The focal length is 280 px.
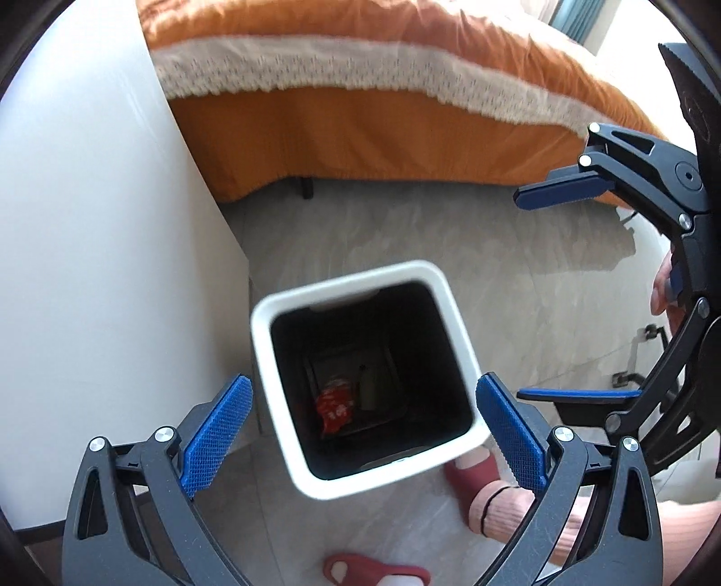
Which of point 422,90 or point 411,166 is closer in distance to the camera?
point 422,90

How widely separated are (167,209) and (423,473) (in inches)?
23.73

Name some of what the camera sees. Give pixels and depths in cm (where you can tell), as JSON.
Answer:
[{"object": "white cabinet", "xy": [104, 270]}, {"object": "white square trash bin", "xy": [361, 485], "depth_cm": 21.8}, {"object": "crumpled red snack wrapper", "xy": [335, 406], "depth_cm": 46.5}]

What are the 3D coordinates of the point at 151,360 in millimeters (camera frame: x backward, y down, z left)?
(-167, 46, 163)

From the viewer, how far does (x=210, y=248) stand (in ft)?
1.033

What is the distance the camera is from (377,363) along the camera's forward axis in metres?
0.525

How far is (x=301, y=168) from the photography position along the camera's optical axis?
0.500 m

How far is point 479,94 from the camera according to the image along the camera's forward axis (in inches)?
11.92

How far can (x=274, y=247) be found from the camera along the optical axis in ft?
2.027

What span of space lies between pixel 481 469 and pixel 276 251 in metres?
0.649

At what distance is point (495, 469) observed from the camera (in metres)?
0.446

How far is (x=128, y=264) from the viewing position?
0.146m

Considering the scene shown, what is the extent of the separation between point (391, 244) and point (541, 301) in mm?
437

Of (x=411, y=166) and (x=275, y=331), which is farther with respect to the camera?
(x=411, y=166)

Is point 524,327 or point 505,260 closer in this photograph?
point 524,327

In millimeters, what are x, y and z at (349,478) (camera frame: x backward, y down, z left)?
(-220, 165, 10)

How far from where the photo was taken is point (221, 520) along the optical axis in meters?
0.400

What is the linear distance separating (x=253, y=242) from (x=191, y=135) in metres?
0.316
